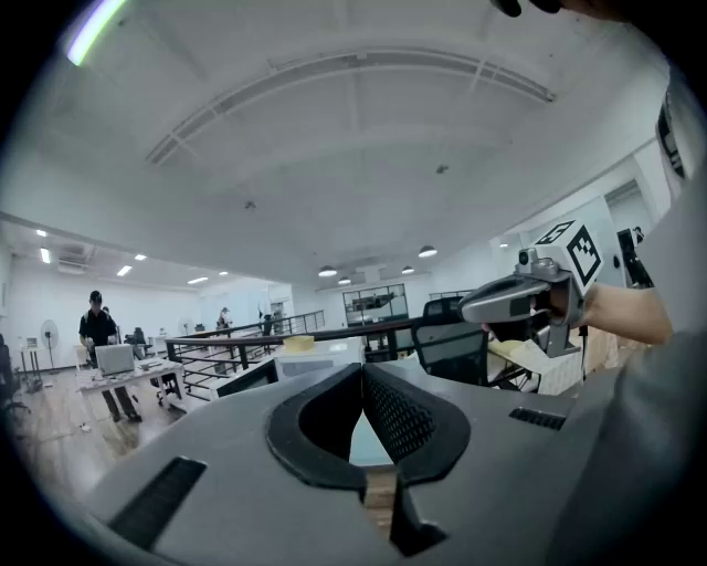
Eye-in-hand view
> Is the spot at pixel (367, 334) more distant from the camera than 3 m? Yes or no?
no
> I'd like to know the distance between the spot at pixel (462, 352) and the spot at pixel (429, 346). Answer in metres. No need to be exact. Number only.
0.23
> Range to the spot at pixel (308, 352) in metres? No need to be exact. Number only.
0.78
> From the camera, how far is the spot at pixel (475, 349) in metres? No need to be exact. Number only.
0.94
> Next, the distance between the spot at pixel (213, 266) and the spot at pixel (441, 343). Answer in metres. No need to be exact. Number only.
3.69
